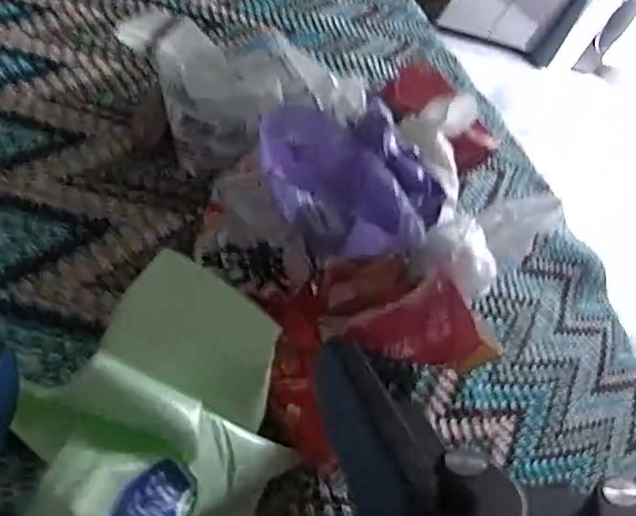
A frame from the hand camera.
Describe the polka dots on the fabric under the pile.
The fabric has a zigzag pattern, not polka dots.

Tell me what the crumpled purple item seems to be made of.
Thin plastic

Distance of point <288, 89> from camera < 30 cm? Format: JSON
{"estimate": true}

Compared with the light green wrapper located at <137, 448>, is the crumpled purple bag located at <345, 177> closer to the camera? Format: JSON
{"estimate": false}

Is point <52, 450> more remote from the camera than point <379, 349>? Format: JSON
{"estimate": false}

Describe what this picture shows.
A pile of crumpled wrappers and plastic bags in several colours lies on a zigzag-patterned fabric surface, with dark gripper parts at the bottom edge.

